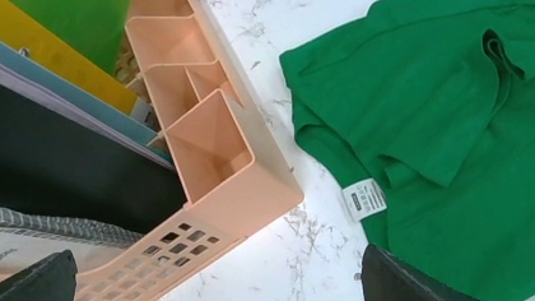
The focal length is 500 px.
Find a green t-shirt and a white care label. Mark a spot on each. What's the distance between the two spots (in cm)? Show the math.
Green t-shirt: pixel (471, 95), depth ≈ 37.3 cm
White care label: pixel (363, 195), depth ≈ 40.2 cm
Gap across the image ≈ 10.6 cm
Depth gap = 40.2 - 37.3 = 2.9 cm
Straight-line distance = sqrt(gap across the image^2 + depth gap^2) = sqrt(10.6^2 + 2.9^2) = 11.0 cm
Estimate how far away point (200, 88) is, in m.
0.469
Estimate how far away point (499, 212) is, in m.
0.342
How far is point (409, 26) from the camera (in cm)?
41.7
